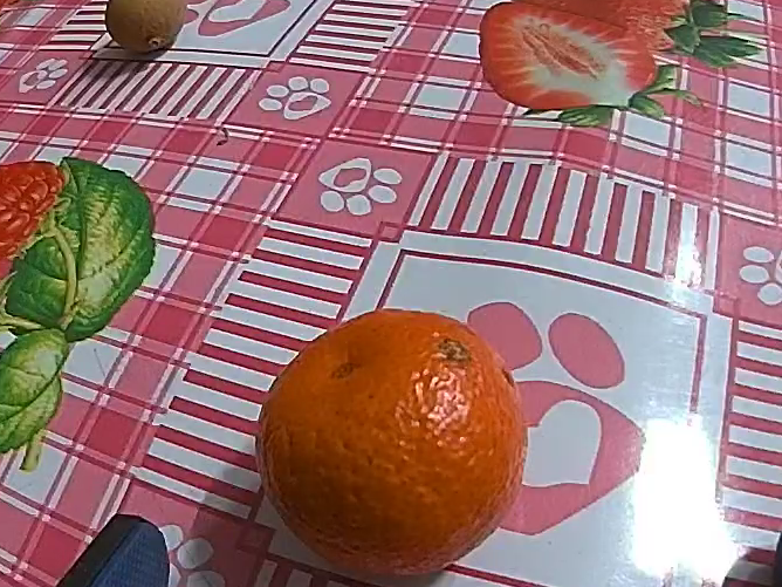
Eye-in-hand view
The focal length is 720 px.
* **the orange at pixel 391,430 grip opening:** 0.037 meters
